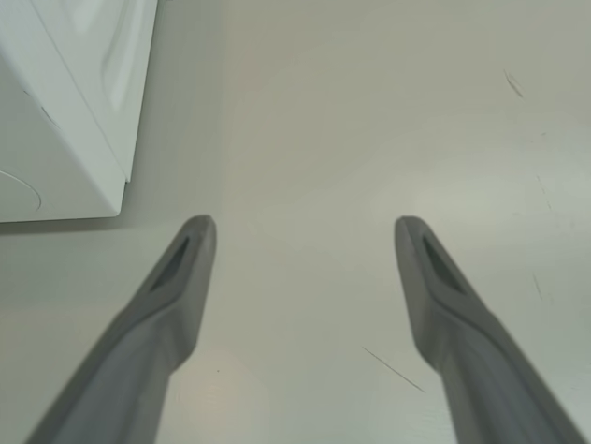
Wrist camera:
The depth of the spot at pixel (415, 437) is 38.8 cm.
In the real scene, the spot at pixel (415, 437) and the spot at pixel (82, 15) are separated by 45.8 cm, point to point.
Measured from the camera, the spot at pixel (412, 19) sits behind the spot at pixel (66, 113) by 31.9 cm.
